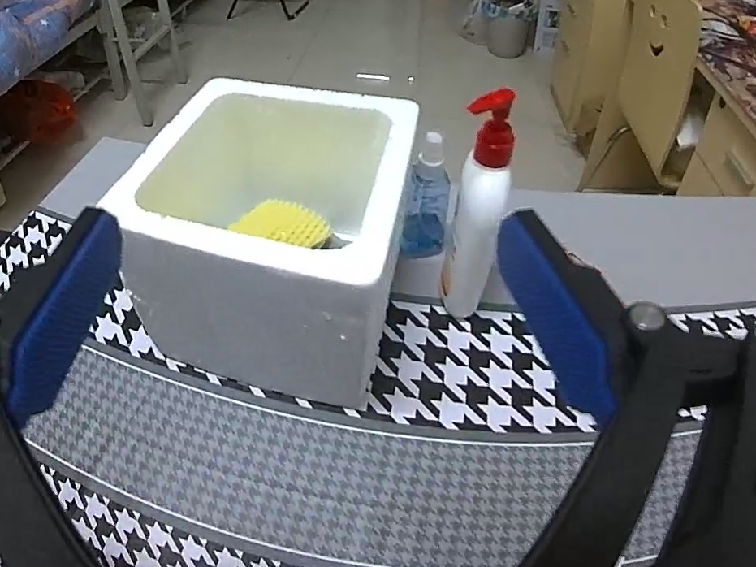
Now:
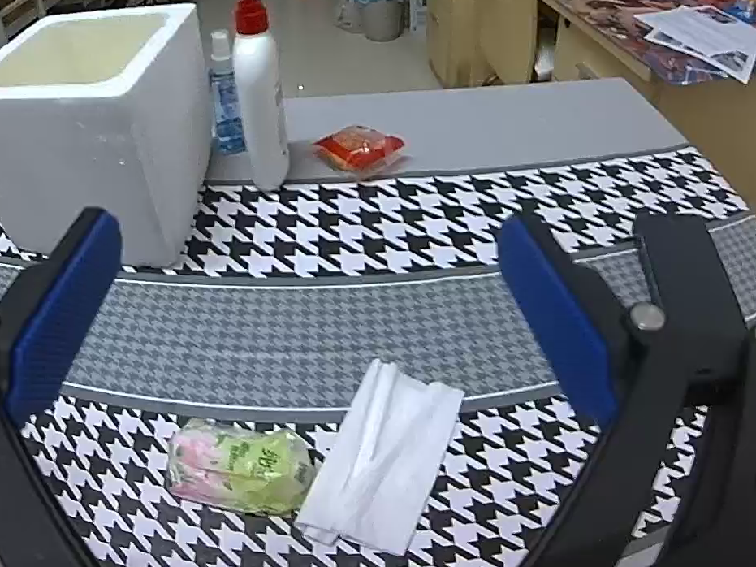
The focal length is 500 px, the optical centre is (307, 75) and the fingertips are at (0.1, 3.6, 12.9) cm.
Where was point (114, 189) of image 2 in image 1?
[321, 352]
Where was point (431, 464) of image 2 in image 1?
out of view
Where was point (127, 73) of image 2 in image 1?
[365, 244]
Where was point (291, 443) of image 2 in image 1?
out of view
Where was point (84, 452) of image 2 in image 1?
out of view
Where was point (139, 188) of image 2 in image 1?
[355, 359]
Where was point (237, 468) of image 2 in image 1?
out of view
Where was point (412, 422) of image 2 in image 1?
out of view
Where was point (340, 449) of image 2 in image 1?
out of view
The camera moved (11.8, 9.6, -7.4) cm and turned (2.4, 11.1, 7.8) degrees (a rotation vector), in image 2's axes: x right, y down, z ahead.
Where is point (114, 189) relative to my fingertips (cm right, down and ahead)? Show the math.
Match in image 1: (321, 352)
Lens distortion: too large to triangulate
Depth by eye ≈ 33.2 cm
Right of the camera ≈ -13.8 cm
Down from the camera ≈ 8.2 cm
From the fingertips = (right, down, depth) − fingertips = (-13.8, 8.2, 33.2) − (0.1, 3.6, 12.9) = (-13.9, 4.6, 20.3) cm
Between the fingers? no
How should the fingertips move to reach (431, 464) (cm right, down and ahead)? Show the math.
Match in image 1: out of view, so can't triangulate
Depth by eye ≈ 20.8 cm
Right of the camera ≈ 6.9 cm
Down from the camera ≈ 21.6 cm
From the fingertips = (right, down, depth) − fingertips = (6.9, 21.6, 20.8) − (0.1, 3.6, 12.9) = (6.8, 18.0, 7.9) cm
Between the fingers? no
